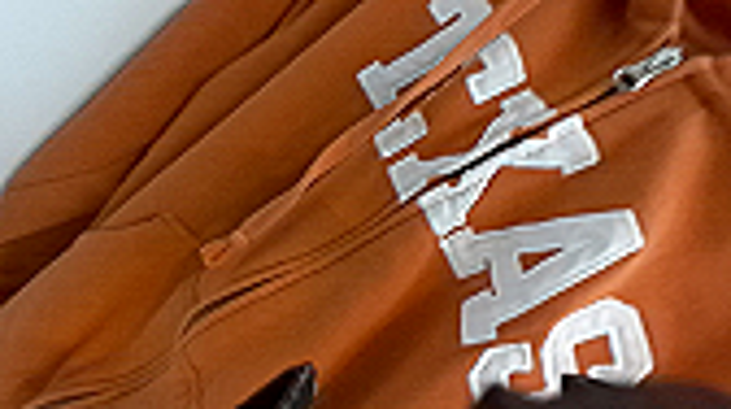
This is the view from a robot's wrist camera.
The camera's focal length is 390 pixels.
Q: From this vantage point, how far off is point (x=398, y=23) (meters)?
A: Around 0.266 m.
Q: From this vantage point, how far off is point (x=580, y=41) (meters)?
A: Around 0.236 m.
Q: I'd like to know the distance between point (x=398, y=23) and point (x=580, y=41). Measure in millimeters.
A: ~115 mm
